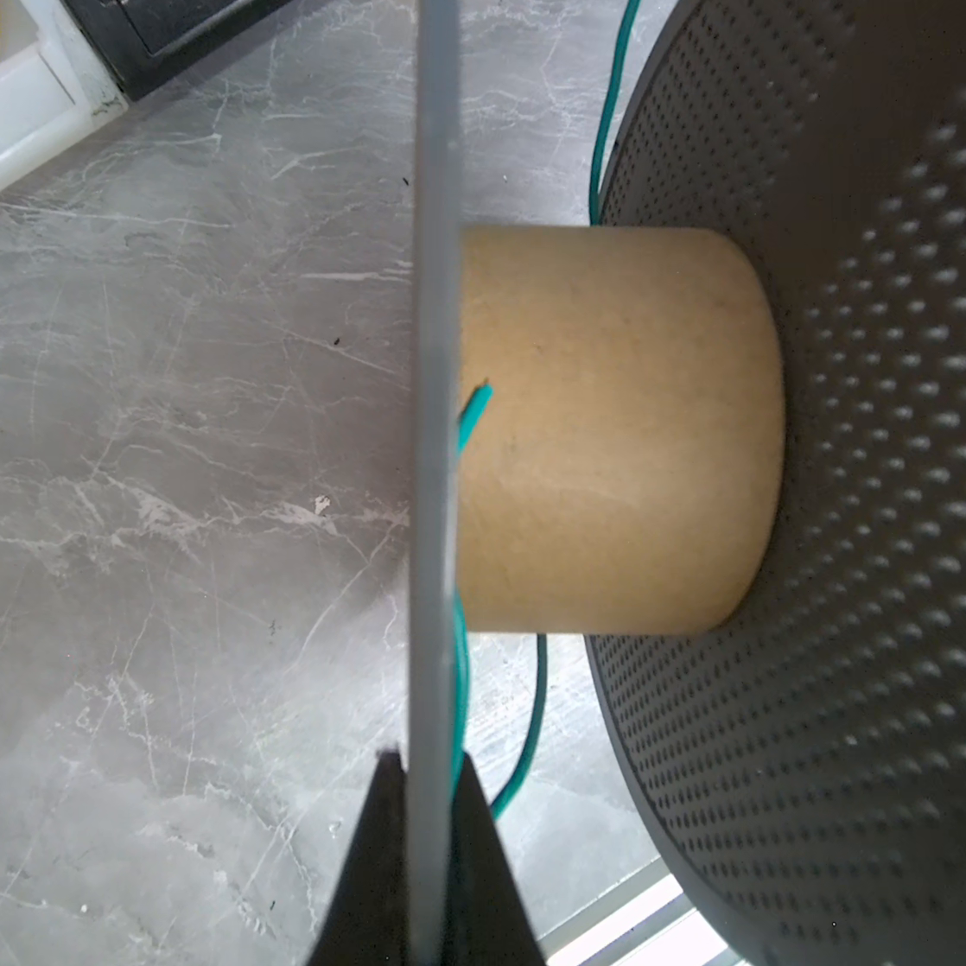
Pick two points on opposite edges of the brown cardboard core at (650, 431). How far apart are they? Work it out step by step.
Actual size ≈ 5.2 cm
Edge pixels: (478, 428), (783, 434)
Apparent size = √((783 − 478)² + (434 − 428)²) = 305 px
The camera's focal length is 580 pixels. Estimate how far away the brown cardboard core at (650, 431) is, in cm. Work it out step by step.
Depth = focal length × actual size / apparent size = 580 × 5.2 / 305 = 9.9 cm
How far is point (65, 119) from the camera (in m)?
0.214
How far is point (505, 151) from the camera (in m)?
0.254
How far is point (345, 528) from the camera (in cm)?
24.7
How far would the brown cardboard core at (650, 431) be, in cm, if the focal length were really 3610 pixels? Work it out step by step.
Depth = focal length × actual size / apparent size = 3610 × 5.2 / 305 = 61.5 cm
